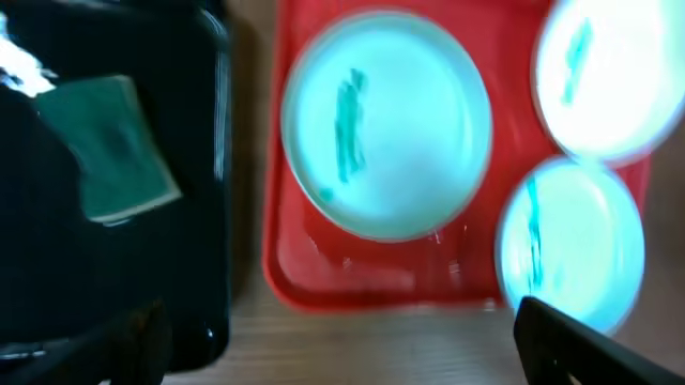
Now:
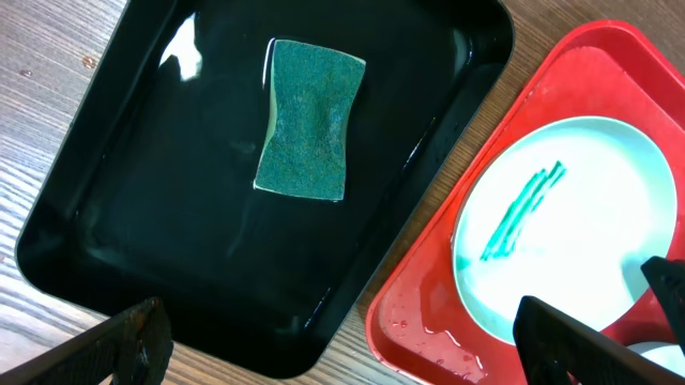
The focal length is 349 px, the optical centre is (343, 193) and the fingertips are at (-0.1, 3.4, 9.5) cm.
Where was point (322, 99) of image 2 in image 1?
[105, 123]
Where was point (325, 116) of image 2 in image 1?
[118, 133]
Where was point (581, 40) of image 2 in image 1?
out of view
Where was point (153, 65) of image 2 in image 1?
out of view
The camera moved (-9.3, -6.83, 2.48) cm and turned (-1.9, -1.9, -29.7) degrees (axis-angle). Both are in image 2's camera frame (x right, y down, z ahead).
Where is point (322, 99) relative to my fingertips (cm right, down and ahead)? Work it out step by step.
Same point in image 1: (105, 123)
Lens distortion: small
With the camera's turn undone = (105, 123) rotated by (1.9, 1.9, 29.7) degrees = (186, 7)
Shift in x = 186 - 322 = -136 px
Pixels from centre = 186 - 343 = -157 px
Depth = (focal length * move right - pixels from centre * move ahead) / shift = (349 * (-9.3) - (-157) * 2.48) / (-136) = (-3245.7 - (-389.36)) / (-136) = -2856.34 / (-136) = 21.0 cm
Right of the camera = (x - centre x) * depth / focal length = (322 - 343) * 21.0 / 349 = -1.3 cm
Down from the camera = (y - centre y) * depth / focal length = (99 - 193) * 21.0 / 349 = -5.7 cm
Offset = (right, down, depth) - fingertips = (-1.3, -5.7, 21.0) - (-0.1, 3.4, 9.5) = (-1.2, -9.1, 11.5) cm
Between the fingers? no
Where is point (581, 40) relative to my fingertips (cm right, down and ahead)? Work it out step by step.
Same point in image 1: out of view, so can't triangulate
Depth ≈ 23.8 cm
Right of the camera ≈ 16.5 cm
Down from the camera ≈ -10.6 cm
Offset = (right, down, depth) - fingertips = (16.5, -10.6, 23.8) - (-0.1, 3.4, 9.5) = (16.6, -14.0, 14.3) cm
Between the fingers? no
